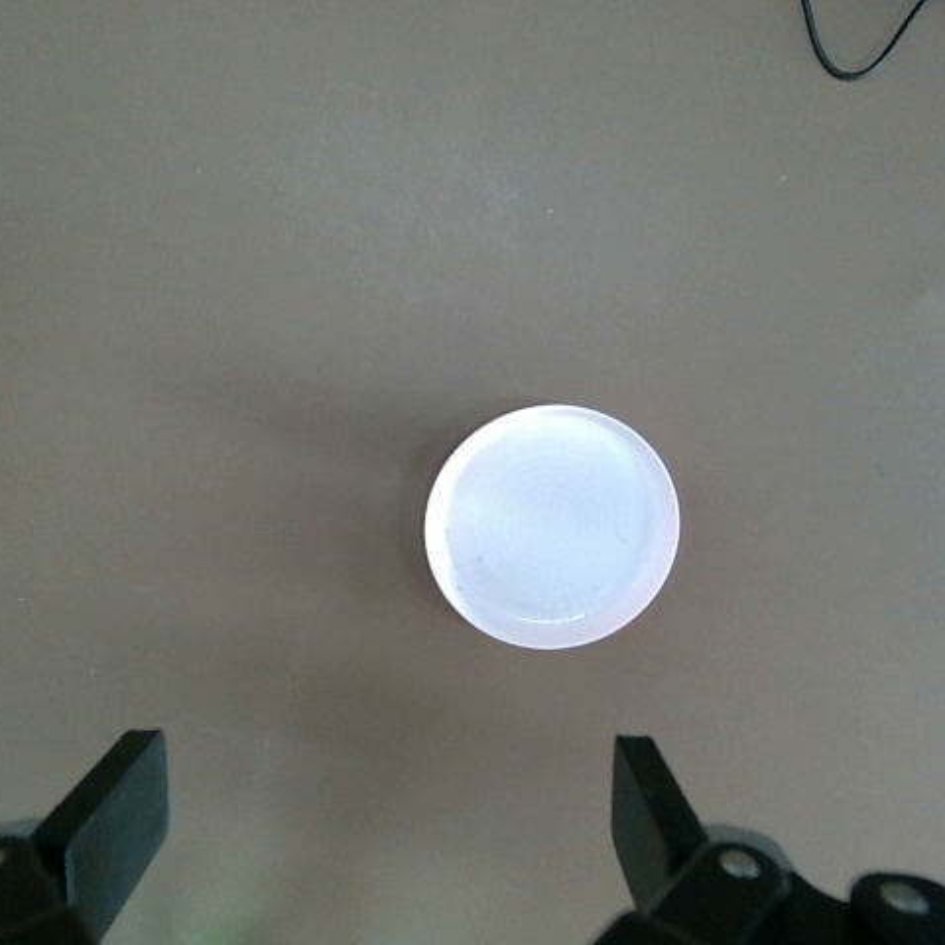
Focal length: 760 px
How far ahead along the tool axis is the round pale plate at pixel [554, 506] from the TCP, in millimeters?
400 mm.
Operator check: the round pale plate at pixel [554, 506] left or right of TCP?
Right.
